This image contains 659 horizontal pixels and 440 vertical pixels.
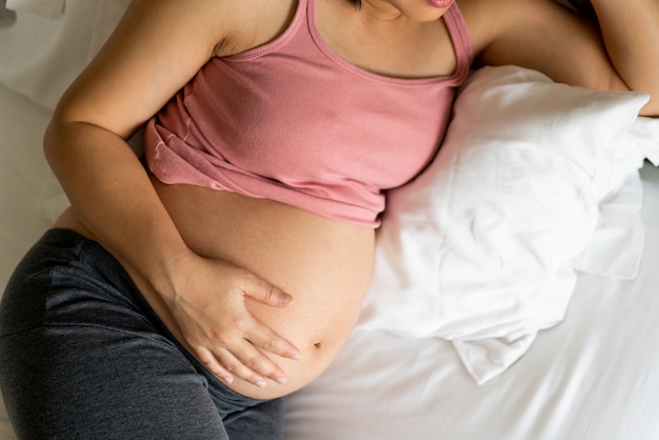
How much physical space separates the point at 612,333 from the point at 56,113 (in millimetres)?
920

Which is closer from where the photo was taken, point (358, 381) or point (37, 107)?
point (358, 381)

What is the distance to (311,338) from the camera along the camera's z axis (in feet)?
3.42

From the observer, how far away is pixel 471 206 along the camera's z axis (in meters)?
1.09

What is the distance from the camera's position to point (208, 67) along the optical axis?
107 centimetres

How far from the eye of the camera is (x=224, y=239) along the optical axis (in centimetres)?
102

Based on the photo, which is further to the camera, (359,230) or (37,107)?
(37,107)

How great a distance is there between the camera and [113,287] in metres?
1.03

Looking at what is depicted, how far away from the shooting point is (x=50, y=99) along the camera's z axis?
1.39 meters

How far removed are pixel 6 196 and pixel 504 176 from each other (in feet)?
3.06

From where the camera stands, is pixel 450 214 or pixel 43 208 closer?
pixel 450 214

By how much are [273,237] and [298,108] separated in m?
0.20

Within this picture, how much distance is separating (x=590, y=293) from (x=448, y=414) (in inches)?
12.3

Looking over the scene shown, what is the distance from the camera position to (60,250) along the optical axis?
1.04m

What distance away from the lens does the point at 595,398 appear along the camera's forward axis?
41.1 inches

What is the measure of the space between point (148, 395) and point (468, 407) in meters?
0.49

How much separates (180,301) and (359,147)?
355 millimetres

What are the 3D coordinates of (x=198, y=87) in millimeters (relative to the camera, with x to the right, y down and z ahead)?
(-205, -207, 1076)

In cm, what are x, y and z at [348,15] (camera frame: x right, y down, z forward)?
(3, -32, 106)

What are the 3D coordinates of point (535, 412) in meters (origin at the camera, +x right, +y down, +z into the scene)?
(0.31, 0.29, 1.05)

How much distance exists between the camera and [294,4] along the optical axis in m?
1.02
